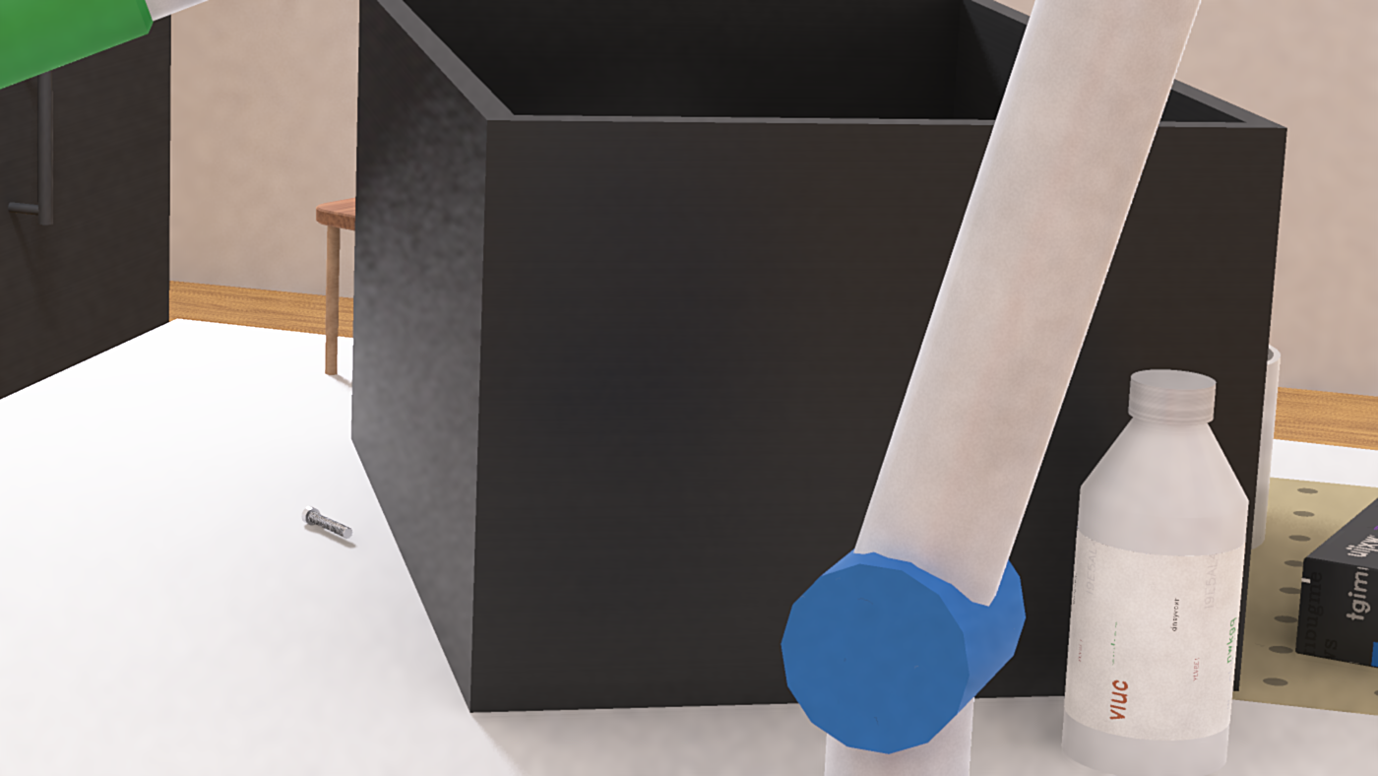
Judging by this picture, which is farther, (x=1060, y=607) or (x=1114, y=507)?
(x=1060, y=607)

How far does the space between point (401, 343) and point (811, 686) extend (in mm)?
477

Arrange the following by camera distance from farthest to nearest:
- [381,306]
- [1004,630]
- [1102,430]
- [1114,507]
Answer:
[381,306]
[1102,430]
[1114,507]
[1004,630]

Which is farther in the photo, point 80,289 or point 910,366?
point 80,289

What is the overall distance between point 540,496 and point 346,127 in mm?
3732

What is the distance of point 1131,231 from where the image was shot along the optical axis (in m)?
1.231

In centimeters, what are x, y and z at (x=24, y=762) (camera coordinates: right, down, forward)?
(-23.1, 13.0, 115.3)

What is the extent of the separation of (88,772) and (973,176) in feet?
1.250

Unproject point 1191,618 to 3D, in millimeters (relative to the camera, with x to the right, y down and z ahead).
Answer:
(177, 81, 1172)

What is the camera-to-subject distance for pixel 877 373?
4.013 feet

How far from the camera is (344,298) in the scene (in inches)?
194.39

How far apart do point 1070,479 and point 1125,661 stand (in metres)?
0.096

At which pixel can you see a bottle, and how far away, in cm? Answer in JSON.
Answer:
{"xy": [1157, 590], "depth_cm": 116.9}

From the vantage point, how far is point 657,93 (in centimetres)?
158.0

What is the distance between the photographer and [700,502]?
48.07 inches

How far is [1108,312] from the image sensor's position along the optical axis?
4.056 ft

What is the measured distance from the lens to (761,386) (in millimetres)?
1215

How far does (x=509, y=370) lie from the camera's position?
3.917 feet
